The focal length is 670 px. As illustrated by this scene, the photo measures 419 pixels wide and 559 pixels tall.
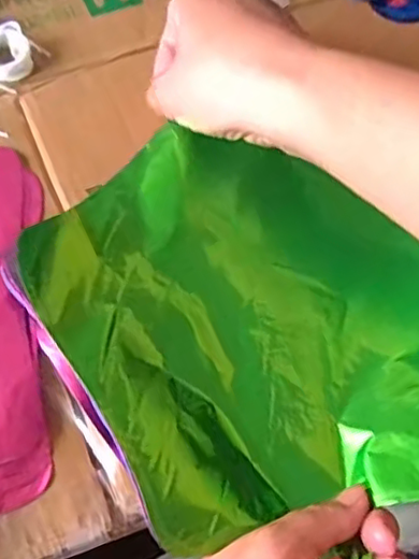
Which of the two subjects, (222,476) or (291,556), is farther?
(222,476)

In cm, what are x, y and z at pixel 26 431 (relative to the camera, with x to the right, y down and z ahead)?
(-8.5, 7.1, 30.2)

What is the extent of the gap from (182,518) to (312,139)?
0.165 meters

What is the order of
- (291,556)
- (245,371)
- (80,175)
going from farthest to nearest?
(80,175) → (245,371) → (291,556)

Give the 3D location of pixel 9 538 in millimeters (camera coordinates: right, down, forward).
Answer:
(-89, 115, 285)

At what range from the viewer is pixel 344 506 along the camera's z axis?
0.288 m

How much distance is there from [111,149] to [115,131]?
0.039 feet

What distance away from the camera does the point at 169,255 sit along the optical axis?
1.118 ft

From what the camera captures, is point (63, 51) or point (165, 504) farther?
point (63, 51)

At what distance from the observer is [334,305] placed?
1.143 ft

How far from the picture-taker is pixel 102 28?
40.6cm

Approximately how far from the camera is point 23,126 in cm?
37.1

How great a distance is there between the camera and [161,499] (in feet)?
0.904

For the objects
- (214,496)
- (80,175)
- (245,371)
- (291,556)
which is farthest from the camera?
(80,175)

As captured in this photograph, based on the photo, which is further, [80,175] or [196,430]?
[80,175]

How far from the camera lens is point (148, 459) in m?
0.284

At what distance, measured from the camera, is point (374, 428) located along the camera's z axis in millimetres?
315

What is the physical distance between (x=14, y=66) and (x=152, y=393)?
8.13 inches

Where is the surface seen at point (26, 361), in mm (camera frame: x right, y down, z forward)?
(-88, 39, 314)

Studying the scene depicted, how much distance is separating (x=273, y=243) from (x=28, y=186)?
5.24 inches

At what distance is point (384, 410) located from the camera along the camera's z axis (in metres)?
0.318

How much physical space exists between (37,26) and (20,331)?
192mm
